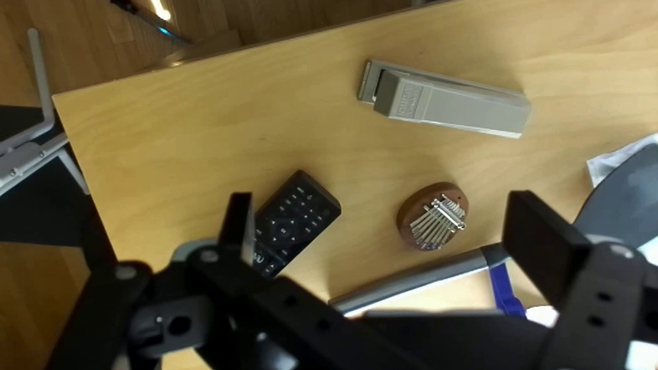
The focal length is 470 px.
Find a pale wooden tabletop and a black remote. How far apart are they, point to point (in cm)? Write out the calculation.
Pale wooden tabletop: at (187, 142), depth ≈ 42.8 cm
Black remote: at (299, 218), depth ≈ 42.2 cm
Difference in the image plane ≈ 12.3 cm
Depth difference = 42.8 - 42.2 = 0.6 cm
Total distance = √(difference in the image plane² + depth difference²) = √(12.3² + 0.6²) = 12.3 cm
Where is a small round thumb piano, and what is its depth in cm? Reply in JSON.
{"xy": [433, 216], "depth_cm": 42.6}
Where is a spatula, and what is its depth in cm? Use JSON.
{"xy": [417, 282], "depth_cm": 45.6}
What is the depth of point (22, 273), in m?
1.38
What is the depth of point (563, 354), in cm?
7.4
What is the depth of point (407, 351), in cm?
8.4
